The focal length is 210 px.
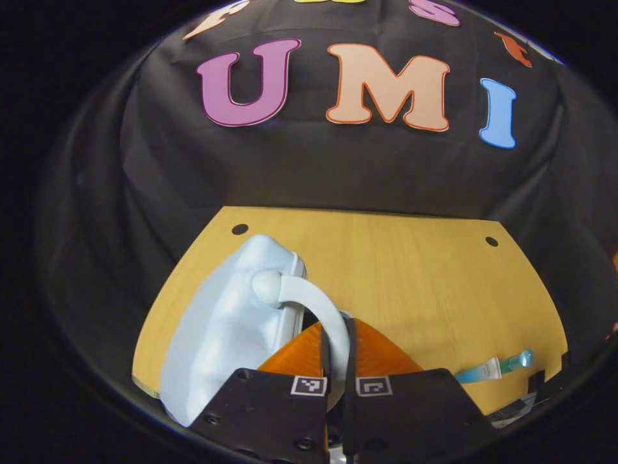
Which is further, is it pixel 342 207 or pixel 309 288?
pixel 342 207

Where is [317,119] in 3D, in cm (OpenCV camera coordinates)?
(0.9, -33.2, 46.5)

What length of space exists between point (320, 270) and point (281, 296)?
0.34m

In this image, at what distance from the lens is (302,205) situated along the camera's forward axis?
672 mm

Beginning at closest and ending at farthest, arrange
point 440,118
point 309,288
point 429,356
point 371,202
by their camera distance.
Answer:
1. point 309,288
2. point 429,356
3. point 440,118
4. point 371,202

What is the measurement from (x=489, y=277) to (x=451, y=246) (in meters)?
0.16

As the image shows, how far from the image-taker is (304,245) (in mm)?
550

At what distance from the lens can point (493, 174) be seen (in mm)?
463

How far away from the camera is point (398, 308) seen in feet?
1.20

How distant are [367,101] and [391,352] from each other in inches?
21.86

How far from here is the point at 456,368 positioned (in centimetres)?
22.0

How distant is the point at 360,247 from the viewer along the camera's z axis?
0.53 m

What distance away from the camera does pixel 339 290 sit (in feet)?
1.37

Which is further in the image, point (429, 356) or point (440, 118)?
point (440, 118)

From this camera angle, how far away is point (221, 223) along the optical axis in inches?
25.69

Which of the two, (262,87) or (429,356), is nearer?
(429,356)

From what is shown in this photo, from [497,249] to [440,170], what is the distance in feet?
1.20

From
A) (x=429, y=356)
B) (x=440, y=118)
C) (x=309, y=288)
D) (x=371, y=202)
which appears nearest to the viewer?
(x=309, y=288)

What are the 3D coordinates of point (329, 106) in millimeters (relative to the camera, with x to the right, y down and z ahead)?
(36, -359, 431)

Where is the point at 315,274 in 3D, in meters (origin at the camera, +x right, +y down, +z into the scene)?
(0.014, 0.109, 0.460)

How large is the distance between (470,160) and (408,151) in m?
0.22

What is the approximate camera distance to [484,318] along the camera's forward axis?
298 mm

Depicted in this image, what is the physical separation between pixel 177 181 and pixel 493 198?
1188 mm
